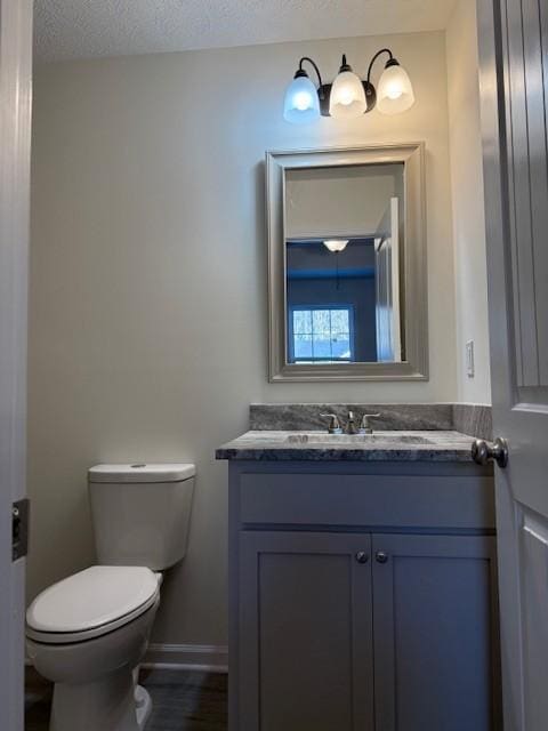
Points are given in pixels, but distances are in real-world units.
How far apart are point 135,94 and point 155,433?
1412mm

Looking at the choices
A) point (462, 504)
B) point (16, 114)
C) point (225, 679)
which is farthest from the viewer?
point (225, 679)

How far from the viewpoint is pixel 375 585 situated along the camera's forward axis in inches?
45.9

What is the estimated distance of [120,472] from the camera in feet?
5.57

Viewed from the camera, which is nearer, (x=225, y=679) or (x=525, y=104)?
(x=525, y=104)

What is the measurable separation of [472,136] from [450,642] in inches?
58.8

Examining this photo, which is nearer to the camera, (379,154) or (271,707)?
(271,707)

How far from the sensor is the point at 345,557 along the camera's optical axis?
46.7 inches

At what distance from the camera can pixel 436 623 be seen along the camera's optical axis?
114 centimetres

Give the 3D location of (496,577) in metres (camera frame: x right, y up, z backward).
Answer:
(0.55, -0.52, -1.14)

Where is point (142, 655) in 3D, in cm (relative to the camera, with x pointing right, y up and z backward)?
(-38, -84, -135)

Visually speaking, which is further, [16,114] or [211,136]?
[211,136]

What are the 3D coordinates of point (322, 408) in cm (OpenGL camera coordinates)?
(18, -16, -175)

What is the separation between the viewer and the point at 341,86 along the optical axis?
1.69 m

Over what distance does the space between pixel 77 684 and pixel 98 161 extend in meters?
1.86

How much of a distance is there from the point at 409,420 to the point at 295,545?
0.73m

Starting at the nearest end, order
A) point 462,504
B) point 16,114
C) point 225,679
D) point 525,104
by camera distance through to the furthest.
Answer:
point 16,114 → point 525,104 → point 462,504 → point 225,679

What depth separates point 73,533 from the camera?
1.88 meters

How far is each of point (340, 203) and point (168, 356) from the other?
92 centimetres

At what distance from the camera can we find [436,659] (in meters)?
1.13

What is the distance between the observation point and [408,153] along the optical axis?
177 centimetres

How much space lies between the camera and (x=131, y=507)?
1.68 metres

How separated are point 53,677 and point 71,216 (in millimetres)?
1634
